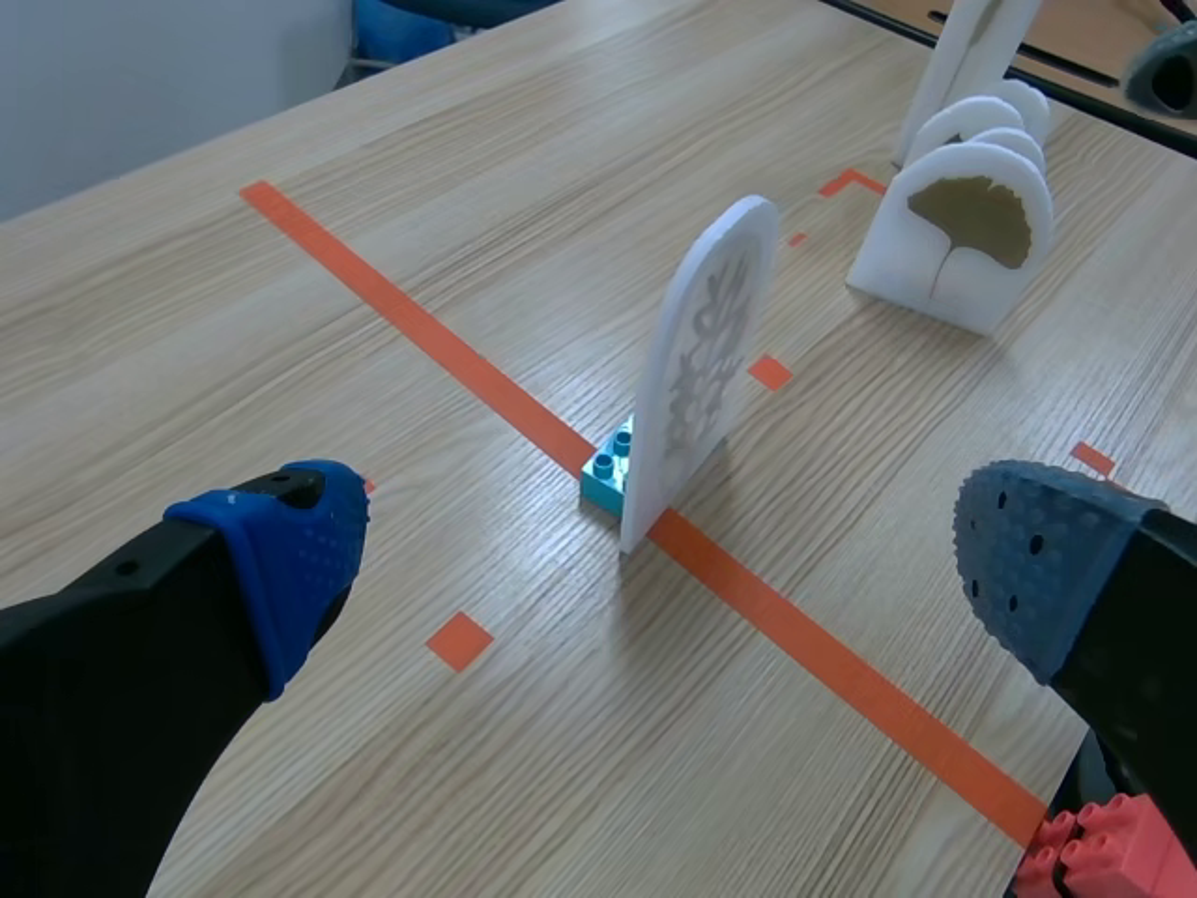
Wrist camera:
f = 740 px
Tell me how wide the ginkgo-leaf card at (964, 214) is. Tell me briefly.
roughly 9.0 cm

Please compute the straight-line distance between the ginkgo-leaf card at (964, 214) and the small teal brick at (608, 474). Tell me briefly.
Around 24.1 cm, point to point.

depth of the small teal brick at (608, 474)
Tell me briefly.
Depth: 33.5 cm.

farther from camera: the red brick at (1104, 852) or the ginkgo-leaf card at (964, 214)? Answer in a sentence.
The farther one is the ginkgo-leaf card.

